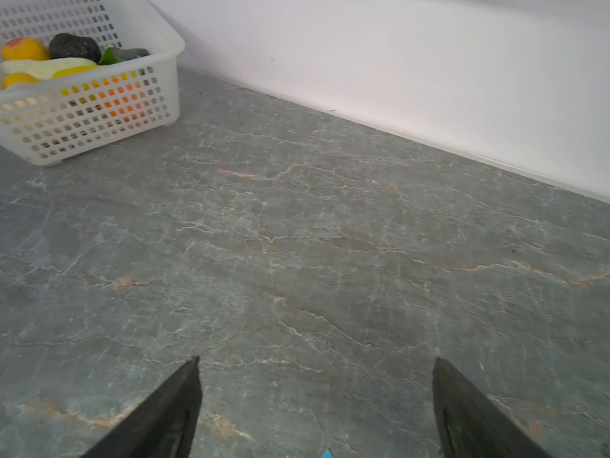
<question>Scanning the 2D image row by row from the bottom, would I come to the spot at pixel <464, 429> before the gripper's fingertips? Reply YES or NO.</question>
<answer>YES</answer>
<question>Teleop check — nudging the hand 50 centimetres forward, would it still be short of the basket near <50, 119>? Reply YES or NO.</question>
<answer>NO</answer>
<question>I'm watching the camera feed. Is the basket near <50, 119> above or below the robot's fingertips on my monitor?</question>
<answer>above</answer>
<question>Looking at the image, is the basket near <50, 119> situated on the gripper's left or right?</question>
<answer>left</answer>
